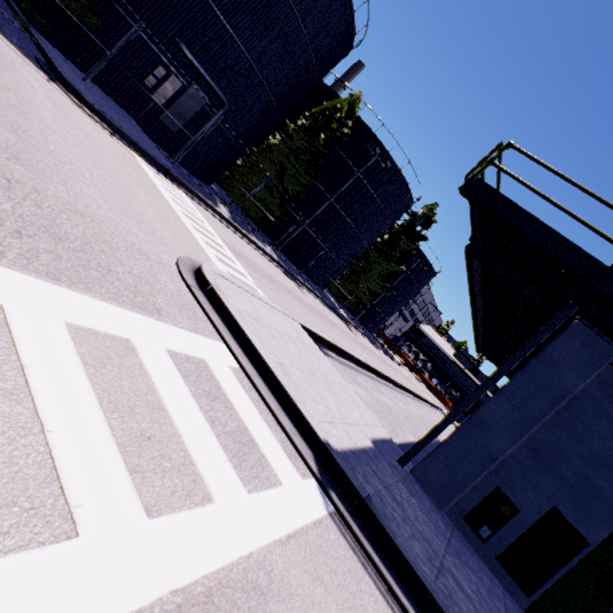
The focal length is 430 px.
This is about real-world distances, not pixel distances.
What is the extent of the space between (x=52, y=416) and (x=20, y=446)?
1.20 ft

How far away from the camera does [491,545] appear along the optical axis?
361 inches

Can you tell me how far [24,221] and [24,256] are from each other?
73 centimetres

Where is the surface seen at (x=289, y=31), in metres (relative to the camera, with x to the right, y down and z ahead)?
(-0.82, -13.48, 19.65)

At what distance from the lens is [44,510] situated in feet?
8.06

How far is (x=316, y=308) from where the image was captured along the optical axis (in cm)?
2445

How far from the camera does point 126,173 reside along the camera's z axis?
10.4m

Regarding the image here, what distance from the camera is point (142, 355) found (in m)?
4.54

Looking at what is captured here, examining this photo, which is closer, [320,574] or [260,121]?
[320,574]

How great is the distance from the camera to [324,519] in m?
5.26

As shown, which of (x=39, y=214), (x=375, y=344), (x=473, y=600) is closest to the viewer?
(x=39, y=214)

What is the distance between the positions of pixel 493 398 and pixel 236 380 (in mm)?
6148

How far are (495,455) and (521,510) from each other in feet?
3.56

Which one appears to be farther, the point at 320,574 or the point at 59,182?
the point at 59,182

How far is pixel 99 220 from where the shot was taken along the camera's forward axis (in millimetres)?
6418

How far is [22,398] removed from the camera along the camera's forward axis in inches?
112

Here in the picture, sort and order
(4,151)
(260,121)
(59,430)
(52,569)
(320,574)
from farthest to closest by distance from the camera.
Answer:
(260,121) > (4,151) > (320,574) > (59,430) > (52,569)

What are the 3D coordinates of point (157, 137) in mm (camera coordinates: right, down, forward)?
(-7132, -8137, 19685)

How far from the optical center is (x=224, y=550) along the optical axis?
3.44m

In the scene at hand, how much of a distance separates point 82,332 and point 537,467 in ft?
29.8

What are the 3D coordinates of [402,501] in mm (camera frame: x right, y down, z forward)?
(1597, 3204, 7540)

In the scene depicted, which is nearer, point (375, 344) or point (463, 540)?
point (463, 540)

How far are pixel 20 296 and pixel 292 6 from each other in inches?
817
